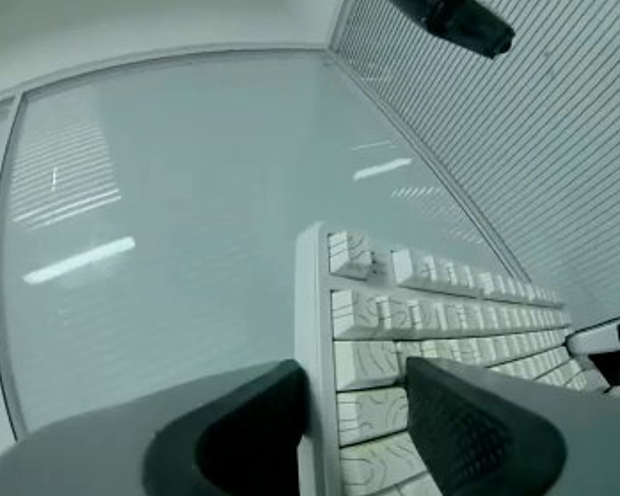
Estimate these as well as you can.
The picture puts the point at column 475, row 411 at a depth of 2.4 inches.
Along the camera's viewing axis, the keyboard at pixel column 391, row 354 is 4.4 inches out.
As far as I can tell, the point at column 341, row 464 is 3.8 inches from the camera.
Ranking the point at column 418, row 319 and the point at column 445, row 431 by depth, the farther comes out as the point at column 418, row 319.
